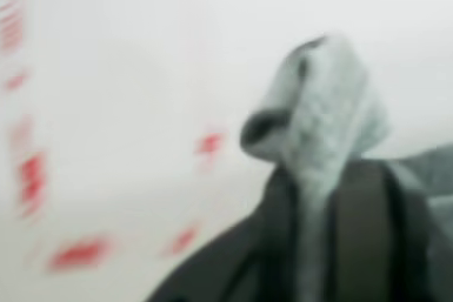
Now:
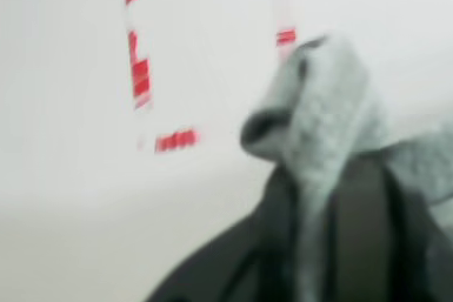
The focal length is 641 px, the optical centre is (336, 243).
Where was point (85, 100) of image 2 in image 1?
out of view
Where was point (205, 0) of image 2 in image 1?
[109, 87]
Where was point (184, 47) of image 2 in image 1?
[82, 141]
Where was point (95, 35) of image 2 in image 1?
out of view
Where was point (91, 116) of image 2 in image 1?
out of view
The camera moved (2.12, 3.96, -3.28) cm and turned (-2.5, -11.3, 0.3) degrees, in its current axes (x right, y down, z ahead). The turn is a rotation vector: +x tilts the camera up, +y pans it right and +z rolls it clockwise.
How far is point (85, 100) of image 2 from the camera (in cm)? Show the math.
In image 1: out of view, so can't triangulate
Estimated depth ≈ 31.3 cm
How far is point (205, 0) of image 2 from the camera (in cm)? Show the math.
In image 1: (109, 87)
Lens distortion: small
Without the rotation = (109, 87) rotated by (2.5, 11.3, -0.3) degrees = (241, 66)
Disparity in y = 66 − 0 = 66 px
Pixels from centre = 66 − 243 = -177 px
Depth = (focal length × move down − pixels from centre × move ahead) ÷ disparity = (641 × 3.96 − (-177) × (-3.28)) ÷ 66 = (2538.36 − 580.56) ÷ 66 = 1957.8 ÷ 66 = 29.7 cm
